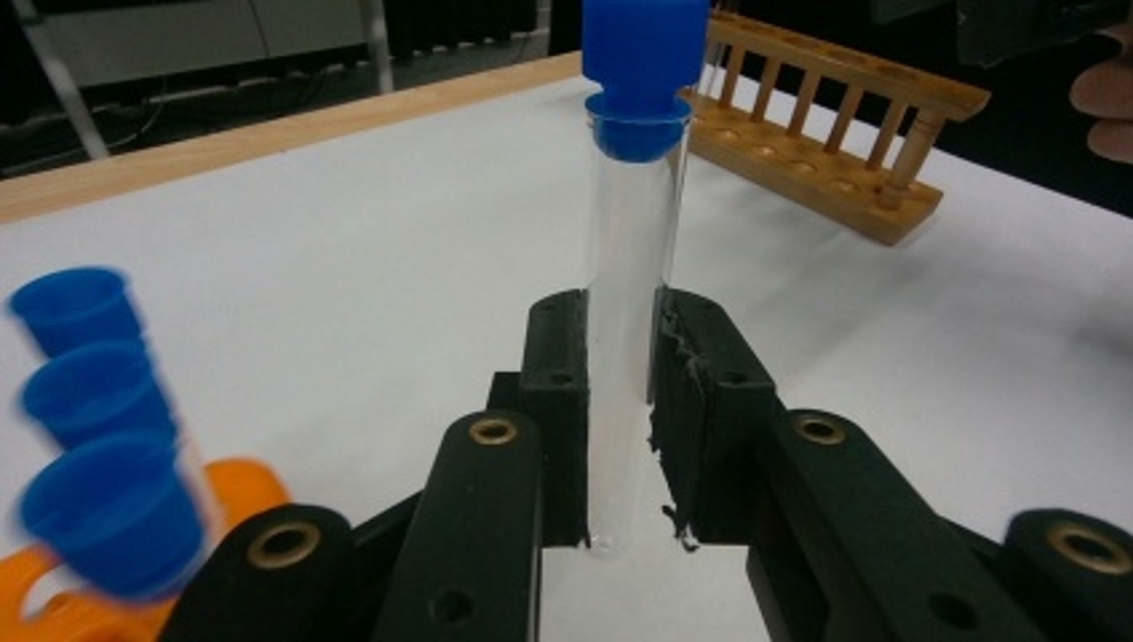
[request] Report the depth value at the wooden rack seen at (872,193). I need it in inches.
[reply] about 14.3 in
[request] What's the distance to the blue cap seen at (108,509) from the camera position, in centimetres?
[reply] about 6.9 cm
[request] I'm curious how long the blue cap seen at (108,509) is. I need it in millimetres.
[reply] about 21 mm
